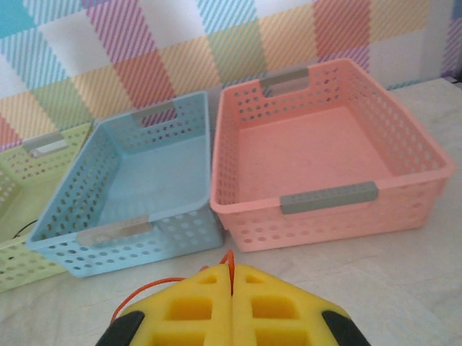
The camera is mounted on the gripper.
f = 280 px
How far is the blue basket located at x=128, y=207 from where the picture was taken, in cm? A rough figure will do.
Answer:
Approximately 43 cm.
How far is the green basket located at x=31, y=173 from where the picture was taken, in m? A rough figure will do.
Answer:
That's 0.57 m.
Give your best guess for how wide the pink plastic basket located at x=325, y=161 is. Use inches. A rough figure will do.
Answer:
Probably around 8 in.
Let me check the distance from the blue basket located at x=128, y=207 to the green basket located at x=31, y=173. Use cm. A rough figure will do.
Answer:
Best guess: 29 cm.
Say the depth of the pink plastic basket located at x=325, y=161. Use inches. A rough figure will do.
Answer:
About 15 in from the camera.
